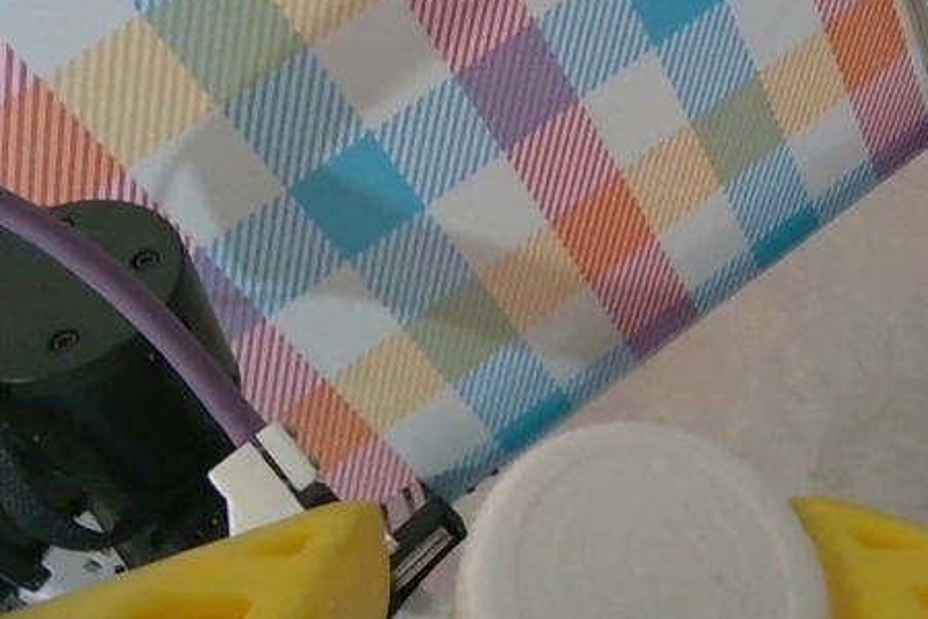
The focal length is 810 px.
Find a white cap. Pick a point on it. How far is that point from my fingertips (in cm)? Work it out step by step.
Where the fingertips would meet: pixel (580, 541), depth ~ 9.3 cm
White cap: pixel (644, 584), depth ~ 7.2 cm
Forward = object depth - fingertip depth = 7.2 - 9.3 = -2.1 cm
Right of the fingertips ~ 0.5 cm
Down from the fingertips ~ -0.4 cm
Straight-line distance = sqrt(forward**2 + right**2 + down**2) = sqrt((-2.1)**2 + 0.5**2 + (-0.4)**2) = 2.2 cm
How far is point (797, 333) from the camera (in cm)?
75.3
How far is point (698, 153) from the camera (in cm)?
83.3
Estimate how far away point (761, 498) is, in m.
0.08
